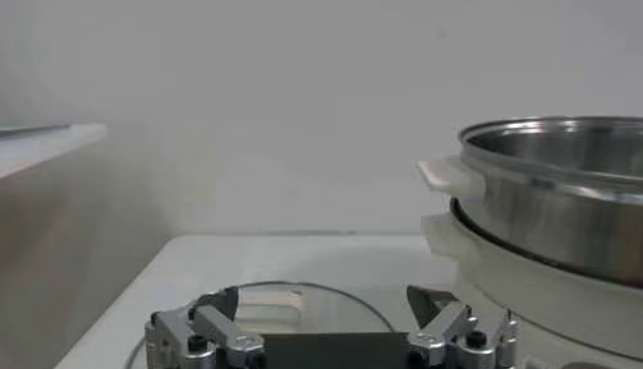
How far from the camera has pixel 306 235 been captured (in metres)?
0.726

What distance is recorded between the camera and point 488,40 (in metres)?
0.641

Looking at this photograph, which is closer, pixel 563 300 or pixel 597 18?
pixel 563 300

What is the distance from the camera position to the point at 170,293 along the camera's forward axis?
54.8cm

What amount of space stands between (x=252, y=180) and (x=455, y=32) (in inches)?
15.37

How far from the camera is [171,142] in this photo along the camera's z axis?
0.686 meters

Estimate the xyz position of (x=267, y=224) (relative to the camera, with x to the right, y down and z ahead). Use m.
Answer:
(-0.094, 0.069, 0.728)

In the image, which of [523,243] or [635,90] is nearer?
[523,243]

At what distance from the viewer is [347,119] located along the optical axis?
26.61 inches

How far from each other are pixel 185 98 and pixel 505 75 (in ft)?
1.636

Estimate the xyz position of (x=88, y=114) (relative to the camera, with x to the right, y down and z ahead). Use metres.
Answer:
(-0.382, -0.115, 0.671)

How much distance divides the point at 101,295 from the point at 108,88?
38.7cm

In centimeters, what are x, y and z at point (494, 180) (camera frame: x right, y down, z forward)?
(13.6, -0.3, 33.7)

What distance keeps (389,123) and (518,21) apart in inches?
9.25

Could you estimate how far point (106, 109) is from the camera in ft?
2.195

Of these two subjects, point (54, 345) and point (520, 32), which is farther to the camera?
point (54, 345)

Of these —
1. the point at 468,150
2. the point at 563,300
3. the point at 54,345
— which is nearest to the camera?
the point at 563,300

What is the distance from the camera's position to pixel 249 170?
701mm

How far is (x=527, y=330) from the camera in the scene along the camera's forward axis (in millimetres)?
330

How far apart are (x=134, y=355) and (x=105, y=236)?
0.376 meters

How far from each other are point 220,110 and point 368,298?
0.370 m

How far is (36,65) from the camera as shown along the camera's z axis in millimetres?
648

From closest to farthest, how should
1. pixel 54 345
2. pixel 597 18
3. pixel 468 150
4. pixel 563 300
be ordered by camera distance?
pixel 563 300 → pixel 468 150 → pixel 597 18 → pixel 54 345
